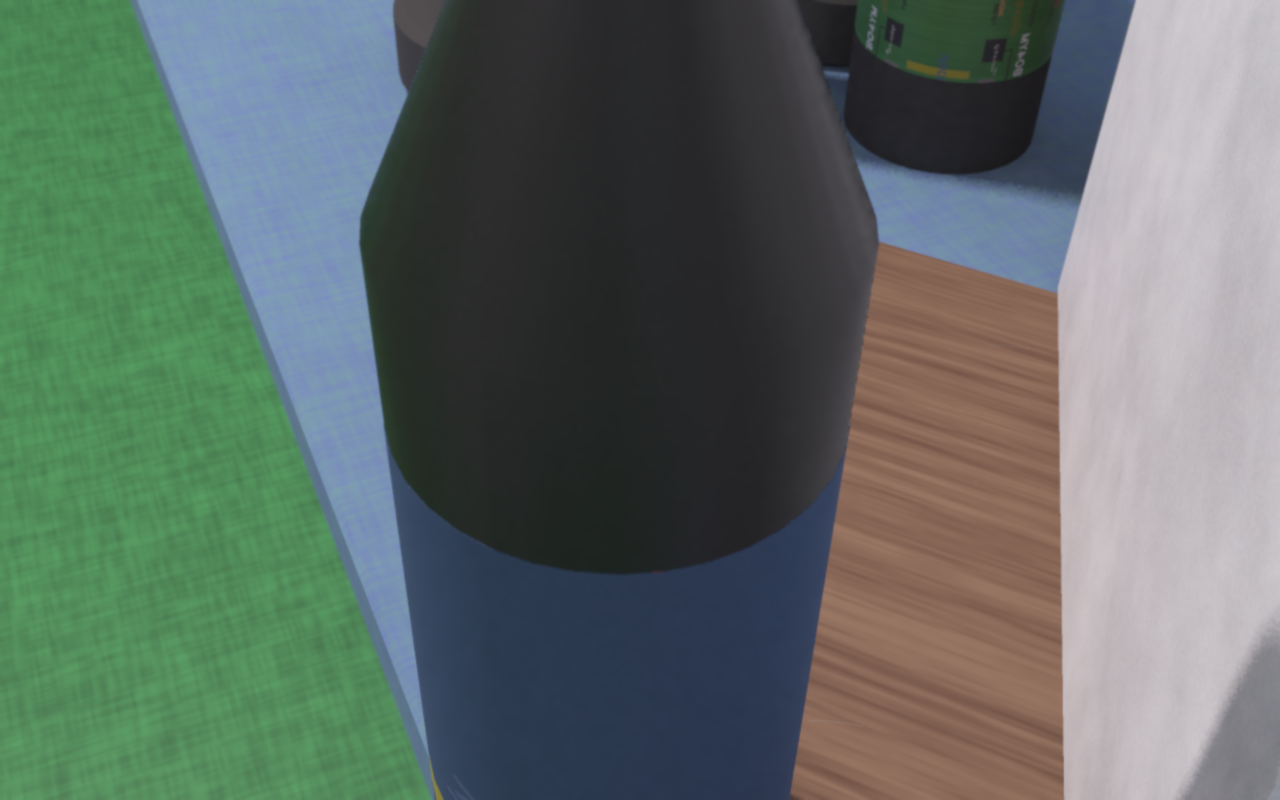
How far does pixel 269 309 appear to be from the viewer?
492mm

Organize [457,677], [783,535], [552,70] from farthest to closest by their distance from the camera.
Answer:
[457,677] > [783,535] > [552,70]

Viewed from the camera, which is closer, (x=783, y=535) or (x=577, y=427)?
(x=577, y=427)

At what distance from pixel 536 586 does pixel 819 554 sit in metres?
0.05

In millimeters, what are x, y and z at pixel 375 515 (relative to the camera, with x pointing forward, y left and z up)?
(424, 77, -34)

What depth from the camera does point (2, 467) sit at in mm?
1425

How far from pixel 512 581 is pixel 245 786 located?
1.04 meters

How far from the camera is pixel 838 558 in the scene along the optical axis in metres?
0.41

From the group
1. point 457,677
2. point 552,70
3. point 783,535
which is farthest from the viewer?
point 457,677

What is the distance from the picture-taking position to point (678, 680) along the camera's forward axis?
23.0cm

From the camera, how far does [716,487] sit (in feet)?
0.66

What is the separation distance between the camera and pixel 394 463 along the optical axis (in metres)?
0.23

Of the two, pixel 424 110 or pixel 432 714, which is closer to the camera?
pixel 424 110

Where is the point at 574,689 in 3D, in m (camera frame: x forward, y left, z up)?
(0.230, 0.010, -0.046)

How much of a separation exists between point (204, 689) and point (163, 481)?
0.26 m

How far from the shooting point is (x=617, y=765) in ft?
0.80

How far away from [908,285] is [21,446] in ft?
3.87

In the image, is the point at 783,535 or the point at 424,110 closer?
the point at 424,110

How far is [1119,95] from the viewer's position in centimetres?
43.7

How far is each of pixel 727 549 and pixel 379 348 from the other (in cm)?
5.9

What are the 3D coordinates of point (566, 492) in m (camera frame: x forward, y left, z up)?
(0.200, 0.010, -0.013)

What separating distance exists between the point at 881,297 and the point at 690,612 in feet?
0.98

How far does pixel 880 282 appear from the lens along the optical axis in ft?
1.66
